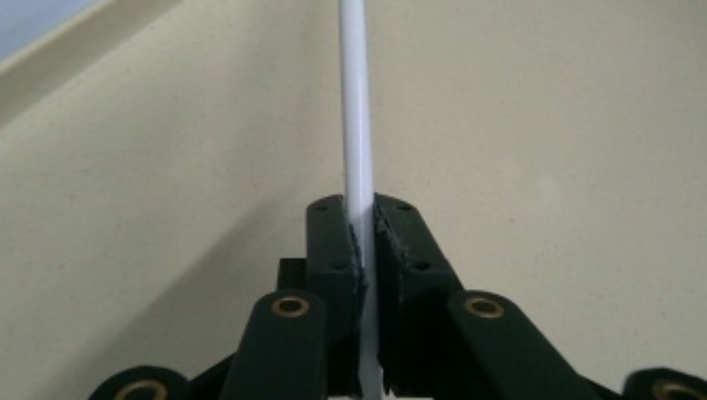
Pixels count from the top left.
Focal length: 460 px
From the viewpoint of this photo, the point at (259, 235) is 5.2 inches away.
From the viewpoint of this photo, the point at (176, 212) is 5.0 inches away.
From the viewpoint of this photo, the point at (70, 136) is 4.9 inches away.
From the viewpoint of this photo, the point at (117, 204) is 4.8 inches away.
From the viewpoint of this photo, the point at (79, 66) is 5.1 inches away.
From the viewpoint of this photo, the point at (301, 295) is 2.8 inches away.
